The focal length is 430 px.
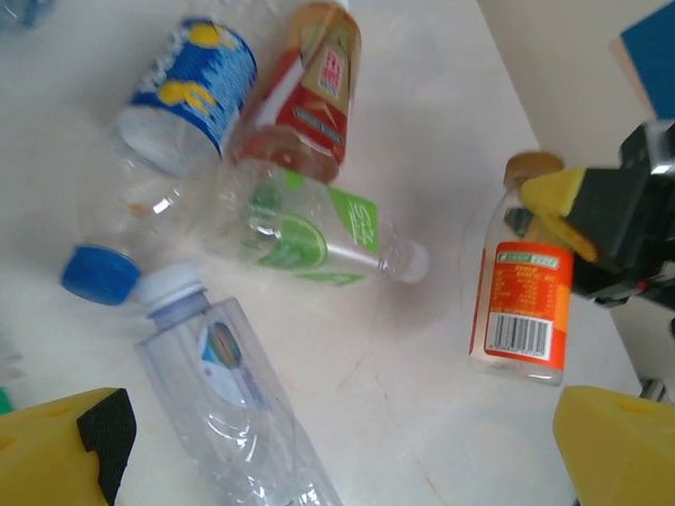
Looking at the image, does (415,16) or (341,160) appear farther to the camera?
(415,16)

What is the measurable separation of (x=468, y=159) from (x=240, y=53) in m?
0.313

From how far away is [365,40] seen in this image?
0.436 metres

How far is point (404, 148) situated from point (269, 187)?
219 mm

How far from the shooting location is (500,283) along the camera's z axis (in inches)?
10.77

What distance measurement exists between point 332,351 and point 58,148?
21.1 cm

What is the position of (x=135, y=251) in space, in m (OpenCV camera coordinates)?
(-0.100, -0.001, 0.208)

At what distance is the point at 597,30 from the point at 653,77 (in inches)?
3.99

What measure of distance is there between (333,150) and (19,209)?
0.574ft

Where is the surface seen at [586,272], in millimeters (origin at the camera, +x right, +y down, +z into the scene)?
(180, 14, 305)

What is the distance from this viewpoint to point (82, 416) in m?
0.078

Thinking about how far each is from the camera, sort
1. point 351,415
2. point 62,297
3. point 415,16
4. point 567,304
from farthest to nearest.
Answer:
point 415,16 → point 351,415 → point 567,304 → point 62,297

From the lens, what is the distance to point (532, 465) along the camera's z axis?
0.398 m

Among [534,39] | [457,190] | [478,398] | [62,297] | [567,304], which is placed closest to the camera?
[62,297]

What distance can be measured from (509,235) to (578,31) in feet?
1.651

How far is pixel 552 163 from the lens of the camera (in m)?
0.293

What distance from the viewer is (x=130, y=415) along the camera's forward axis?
0.095m

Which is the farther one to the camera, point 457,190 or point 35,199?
point 457,190

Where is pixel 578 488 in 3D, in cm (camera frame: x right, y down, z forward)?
(5.0, 4.9, 8.7)

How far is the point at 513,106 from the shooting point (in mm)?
603

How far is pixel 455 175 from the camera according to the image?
18.25 inches

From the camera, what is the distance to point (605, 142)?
617mm

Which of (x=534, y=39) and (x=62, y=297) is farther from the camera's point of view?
(x=534, y=39)
